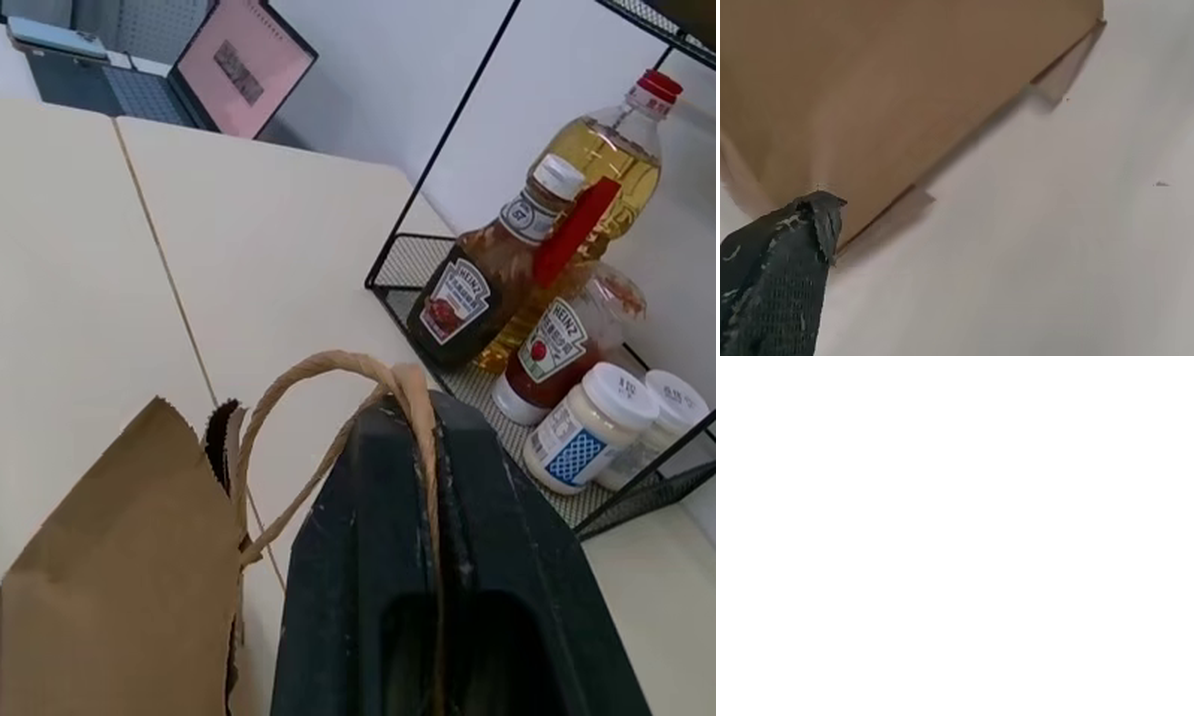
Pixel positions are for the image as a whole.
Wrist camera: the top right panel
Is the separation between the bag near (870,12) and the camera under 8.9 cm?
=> no
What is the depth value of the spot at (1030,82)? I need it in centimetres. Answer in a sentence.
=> The spot at (1030,82) lies at roughly 31 cm from the camera.
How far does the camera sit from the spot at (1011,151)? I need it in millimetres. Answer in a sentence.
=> The spot at (1011,151) appears at a camera distance of 280 mm.
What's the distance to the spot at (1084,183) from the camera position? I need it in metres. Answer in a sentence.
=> Seen from the camera, the spot at (1084,183) lies at a depth of 0.27 m.
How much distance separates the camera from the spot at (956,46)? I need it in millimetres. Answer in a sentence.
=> Along the camera's viewing axis, the spot at (956,46) is 236 mm out.
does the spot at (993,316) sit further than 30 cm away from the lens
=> no
